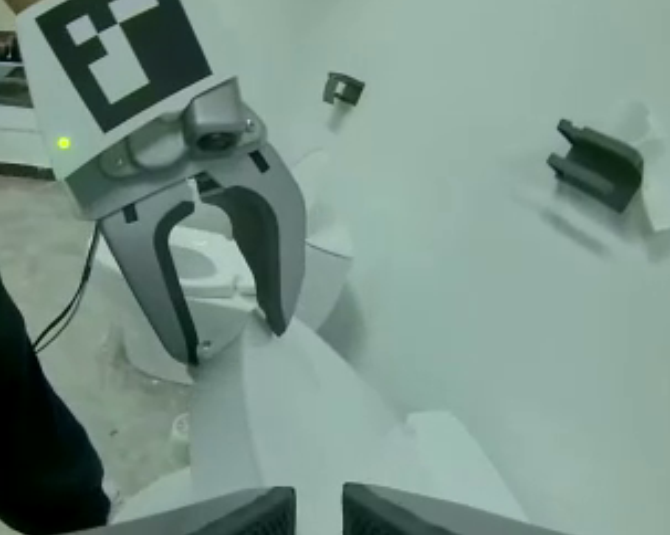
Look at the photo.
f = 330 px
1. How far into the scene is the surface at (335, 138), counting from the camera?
Approximately 1518 mm.
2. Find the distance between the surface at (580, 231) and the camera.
Approximately 597 mm.
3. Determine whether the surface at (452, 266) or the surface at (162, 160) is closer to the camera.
The surface at (162, 160).
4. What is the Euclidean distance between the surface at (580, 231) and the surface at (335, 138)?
Approximately 1158 mm.
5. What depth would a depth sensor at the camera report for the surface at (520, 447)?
Approximately 602 mm.
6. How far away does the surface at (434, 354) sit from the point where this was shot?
Approximately 861 mm.
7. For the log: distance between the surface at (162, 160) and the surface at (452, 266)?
Approximately 821 mm.
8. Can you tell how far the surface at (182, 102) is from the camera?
Approximately 129 mm.
